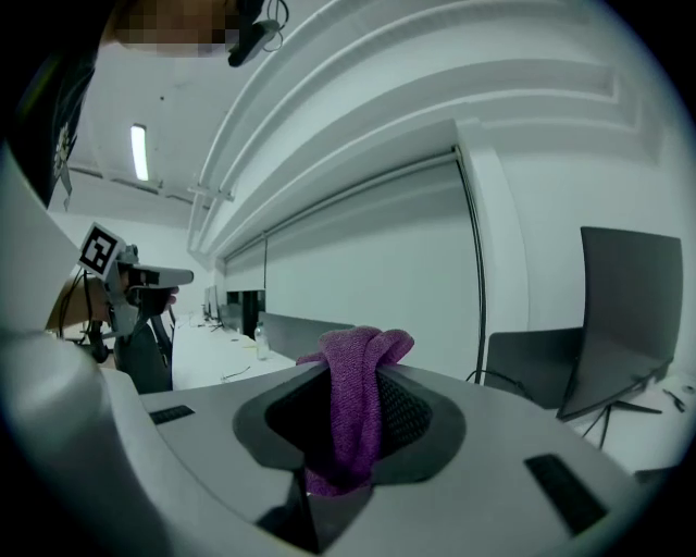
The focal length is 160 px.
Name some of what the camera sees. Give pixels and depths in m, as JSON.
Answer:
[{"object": "purple cloth", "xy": [355, 409], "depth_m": 0.082}]

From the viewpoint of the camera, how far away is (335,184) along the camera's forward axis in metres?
0.932

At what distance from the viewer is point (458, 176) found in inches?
24.43

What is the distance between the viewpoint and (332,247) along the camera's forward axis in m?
1.041

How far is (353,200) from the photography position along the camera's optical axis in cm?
95.7

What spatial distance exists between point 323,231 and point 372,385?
3.603ft

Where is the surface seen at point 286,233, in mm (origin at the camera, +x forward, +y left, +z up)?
(1371, 579, 401)

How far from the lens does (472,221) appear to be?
592mm

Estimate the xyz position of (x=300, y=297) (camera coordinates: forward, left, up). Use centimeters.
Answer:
(120.4, 38.7, -14.3)

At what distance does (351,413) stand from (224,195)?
1755 millimetres

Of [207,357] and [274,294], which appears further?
[274,294]

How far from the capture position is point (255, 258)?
5.693 feet

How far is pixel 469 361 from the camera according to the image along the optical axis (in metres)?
0.570

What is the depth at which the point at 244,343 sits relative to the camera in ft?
3.441

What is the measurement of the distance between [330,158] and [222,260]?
281.8cm

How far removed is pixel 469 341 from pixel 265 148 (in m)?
1.895

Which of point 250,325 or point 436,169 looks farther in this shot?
point 250,325
